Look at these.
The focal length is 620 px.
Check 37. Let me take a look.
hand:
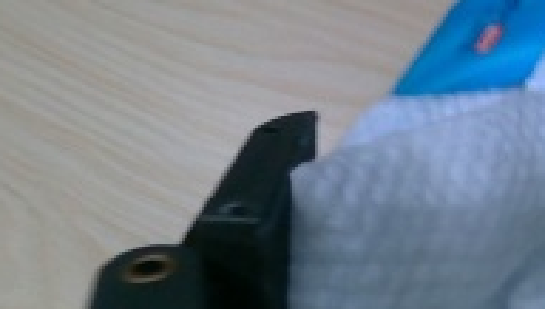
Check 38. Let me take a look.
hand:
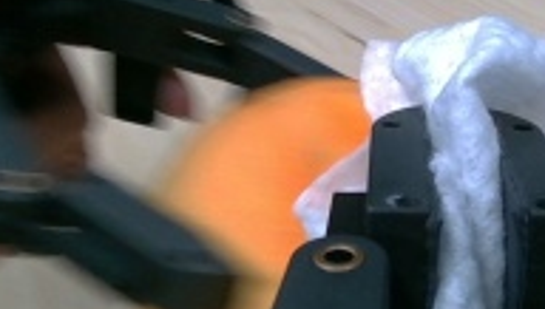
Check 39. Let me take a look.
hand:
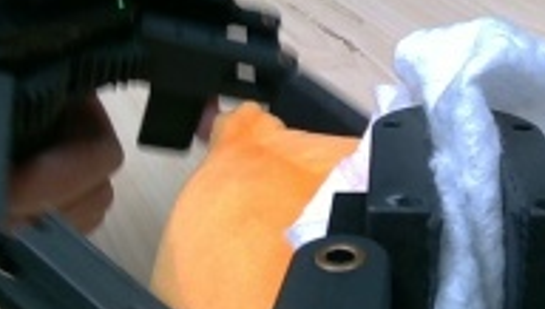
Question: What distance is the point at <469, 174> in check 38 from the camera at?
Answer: 3.3 inches.

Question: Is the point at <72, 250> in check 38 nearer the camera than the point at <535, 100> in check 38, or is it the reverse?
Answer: The point at <535, 100> in check 38.

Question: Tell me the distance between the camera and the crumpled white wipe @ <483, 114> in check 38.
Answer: 3.5 inches.

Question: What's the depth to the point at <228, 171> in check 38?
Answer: 5.4 inches.

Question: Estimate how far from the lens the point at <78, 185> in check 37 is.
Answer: 9.6 inches.

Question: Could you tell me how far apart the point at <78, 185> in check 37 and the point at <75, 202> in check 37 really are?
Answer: 0.3 inches.

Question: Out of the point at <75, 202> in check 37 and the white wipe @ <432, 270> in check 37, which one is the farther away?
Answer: The point at <75, 202> in check 37.

